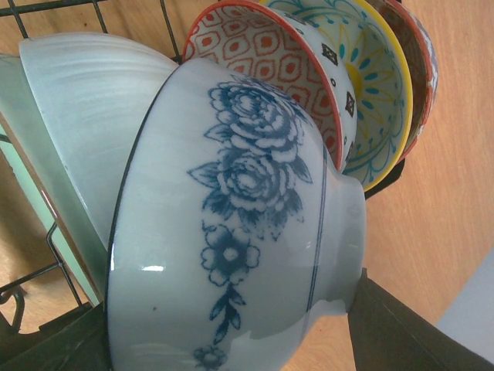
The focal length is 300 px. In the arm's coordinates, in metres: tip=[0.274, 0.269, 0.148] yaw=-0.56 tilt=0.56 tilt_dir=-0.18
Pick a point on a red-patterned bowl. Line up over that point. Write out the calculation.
Red-patterned bowl: pixel (242, 35)
Where the gripper would land: (246, 290)
Gap right in the picture ≈ 0.047 m
Gap up in the picture ≈ 0.094 m
Picture right, in the arm's axes = (cos(yaw), sin(yaw)) = (cos(-0.56), sin(-0.56)) = (0.847, -0.531)
Picture up, in the arm's axes = (-sin(yaw), cos(yaw)) = (0.531, 0.847)
Move = gap right * picture right + gap up * picture up = 0.047 * (0.847, -0.531) + 0.094 * (0.531, 0.847) = (0.090, 0.055) m
New position = tip + move = (0.274, 0.269) + (0.090, 0.055) = (0.364, 0.324) m
Distance to move = sqrt(0.090^2 + 0.055^2) = 0.105 m
Lined up to begin with (within 0.02 m)? 0.105 >= 0.02, so no
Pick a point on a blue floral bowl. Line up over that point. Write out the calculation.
Blue floral bowl: pixel (239, 228)
Where the gripper would land: (246, 290)
Gap right in the picture ≈ -0.012 m
Gap up in the picture ≈ 0.030 m
Picture right, in the arm's axes = (cos(yaw), sin(yaw)) = (cos(-0.56), sin(-0.56)) = (0.847, -0.531)
Picture up, in the arm's axes = (-sin(yaw), cos(yaw)) = (0.531, 0.847)
Move = gap right * picture right + gap up * picture up = -0.012 * (0.847, -0.531) + 0.030 * (0.531, 0.847) = (0.006, 0.032) m
New position = tip + move = (0.274, 0.269) + (0.006, 0.032) = (0.280, 0.301) m
Distance to move = sqrt(0.006^2 + 0.032^2) = 0.033 m
Lined up to begin with (within 0.02 m)? 0.033 >= 0.02, so no
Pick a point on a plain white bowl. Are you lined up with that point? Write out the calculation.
Plain white bowl: pixel (95, 83)
Where the gripper would land: (246, 290)
Gap right in the picture ≈ -0.035 m
Gap up in the picture ≈ 0.063 m
Picture right, in the arm's axes = (cos(yaw), sin(yaw)) = (cos(-0.56), sin(-0.56)) = (0.847, -0.531)
Picture up, in the arm's axes = (-sin(yaw), cos(yaw)) = (0.531, 0.847)
Move = gap right * picture right + gap up * picture up = -0.035 * (0.847, -0.531) + 0.063 * (0.531, 0.847) = (0.004, 0.072) m
New position = tip + move = (0.274, 0.269) + (0.004, 0.072) = (0.278, 0.341) m
Distance to move = sqrt(0.004^2 + 0.072^2) = 0.072 m
Lined up (within 0.02 m)? 0.072 >= 0.02, so no
